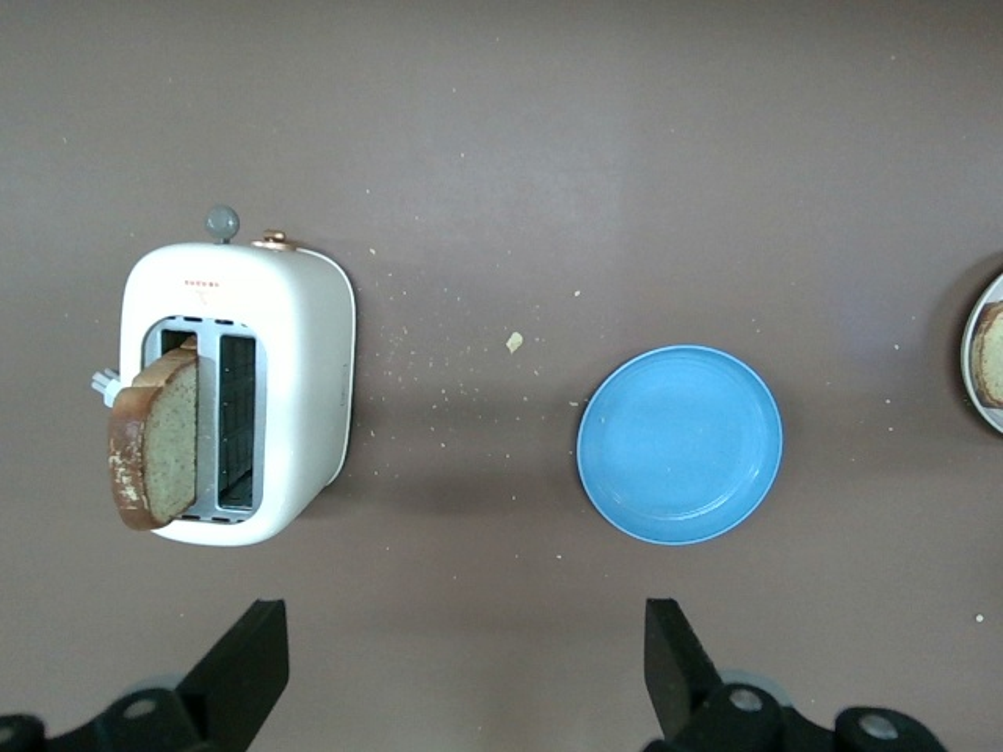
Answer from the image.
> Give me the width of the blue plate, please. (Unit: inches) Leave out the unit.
7.8
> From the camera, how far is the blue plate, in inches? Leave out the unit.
23.5
